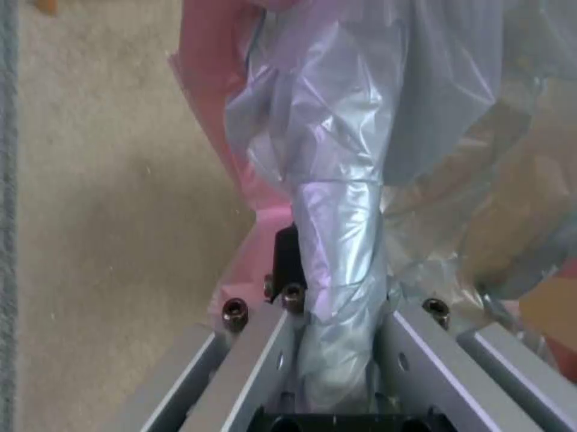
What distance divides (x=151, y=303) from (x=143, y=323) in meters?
0.017

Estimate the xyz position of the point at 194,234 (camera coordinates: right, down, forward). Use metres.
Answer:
(-0.112, 0.016, 0.354)

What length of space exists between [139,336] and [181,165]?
6.11 inches

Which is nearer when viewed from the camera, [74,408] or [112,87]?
[74,408]

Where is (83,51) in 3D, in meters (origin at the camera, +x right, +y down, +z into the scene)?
(-0.254, -0.153, 0.365)

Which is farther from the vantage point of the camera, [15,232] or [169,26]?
[169,26]

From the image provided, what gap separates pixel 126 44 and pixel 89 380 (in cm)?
30.1

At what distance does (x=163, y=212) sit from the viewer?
1.159 feet

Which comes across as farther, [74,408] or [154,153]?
[154,153]

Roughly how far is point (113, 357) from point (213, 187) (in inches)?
6.97

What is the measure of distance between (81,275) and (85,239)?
0.031m

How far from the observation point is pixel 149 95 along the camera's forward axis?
1.219 ft

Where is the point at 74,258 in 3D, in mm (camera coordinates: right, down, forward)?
(-239, 36, 329)

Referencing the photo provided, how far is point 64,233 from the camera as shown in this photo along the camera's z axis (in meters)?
0.332

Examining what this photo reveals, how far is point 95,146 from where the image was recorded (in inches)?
13.85

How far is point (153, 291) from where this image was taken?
1.099 ft

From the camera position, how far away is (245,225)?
1.207 ft

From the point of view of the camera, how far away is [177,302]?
1.101ft

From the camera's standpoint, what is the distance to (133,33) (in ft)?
1.243

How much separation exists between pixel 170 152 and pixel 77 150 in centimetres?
10.6

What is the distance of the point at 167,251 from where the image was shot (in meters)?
0.346
